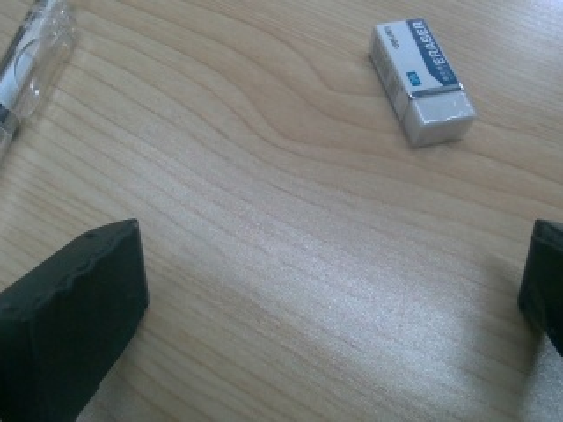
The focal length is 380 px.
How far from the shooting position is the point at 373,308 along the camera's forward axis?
0.095 meters

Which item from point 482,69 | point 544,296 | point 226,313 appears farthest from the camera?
point 482,69

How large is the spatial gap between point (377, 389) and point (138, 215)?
77 millimetres

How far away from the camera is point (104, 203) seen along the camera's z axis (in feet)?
0.367

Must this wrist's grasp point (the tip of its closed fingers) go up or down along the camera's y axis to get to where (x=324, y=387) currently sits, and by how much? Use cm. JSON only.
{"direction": "down", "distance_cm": 3.4}

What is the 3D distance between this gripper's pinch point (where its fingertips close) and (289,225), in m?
0.013

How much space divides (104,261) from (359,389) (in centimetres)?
6.2

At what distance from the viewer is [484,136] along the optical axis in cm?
11.7

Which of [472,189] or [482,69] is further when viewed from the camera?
[482,69]

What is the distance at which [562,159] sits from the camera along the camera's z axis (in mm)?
112

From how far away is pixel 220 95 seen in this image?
12.8 centimetres

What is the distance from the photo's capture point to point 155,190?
11.3 centimetres

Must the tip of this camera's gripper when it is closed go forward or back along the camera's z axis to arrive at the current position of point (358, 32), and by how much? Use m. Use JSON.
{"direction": "forward", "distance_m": 0.027}

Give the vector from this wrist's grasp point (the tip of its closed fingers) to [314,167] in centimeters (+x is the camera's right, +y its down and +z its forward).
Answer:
(-0.4, -1.9, 0.2)

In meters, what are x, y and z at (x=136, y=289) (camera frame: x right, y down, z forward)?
(-0.030, 0.016, 0.080)

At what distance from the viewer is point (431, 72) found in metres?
0.114

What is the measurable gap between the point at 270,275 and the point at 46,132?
0.283 ft

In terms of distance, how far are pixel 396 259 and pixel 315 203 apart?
0.089 feet

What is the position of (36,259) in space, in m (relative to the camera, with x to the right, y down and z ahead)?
(-0.066, 0.013, 0.105)

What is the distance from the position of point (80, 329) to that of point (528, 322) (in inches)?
3.90

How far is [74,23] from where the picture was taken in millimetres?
147

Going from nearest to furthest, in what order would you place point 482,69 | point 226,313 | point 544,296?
point 544,296 → point 226,313 → point 482,69

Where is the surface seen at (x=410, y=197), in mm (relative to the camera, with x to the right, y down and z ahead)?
(37, -4, 108)

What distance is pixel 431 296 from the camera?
9.6 centimetres

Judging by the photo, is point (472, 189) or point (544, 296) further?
point (472, 189)

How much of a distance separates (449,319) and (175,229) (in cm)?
7.6
